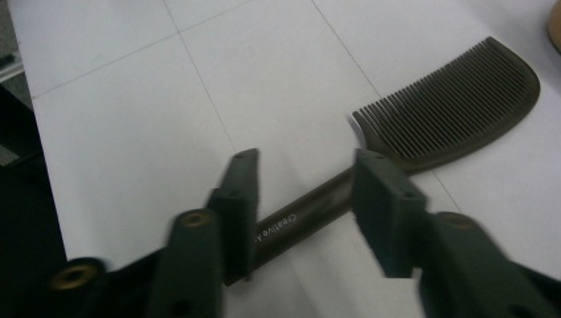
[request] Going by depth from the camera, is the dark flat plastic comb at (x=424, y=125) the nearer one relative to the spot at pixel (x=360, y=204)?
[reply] no
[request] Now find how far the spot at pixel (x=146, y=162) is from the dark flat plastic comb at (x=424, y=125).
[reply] Straight line: 162 mm.
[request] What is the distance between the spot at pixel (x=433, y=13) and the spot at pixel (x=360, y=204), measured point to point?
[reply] Somewhere around 163 mm.
